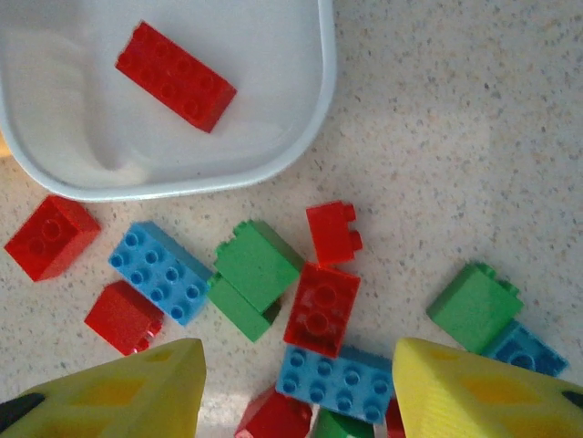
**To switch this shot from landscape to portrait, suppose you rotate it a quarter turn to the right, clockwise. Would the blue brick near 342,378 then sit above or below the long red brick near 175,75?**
below

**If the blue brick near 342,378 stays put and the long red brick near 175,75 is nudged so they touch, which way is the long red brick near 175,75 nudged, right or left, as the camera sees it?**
right

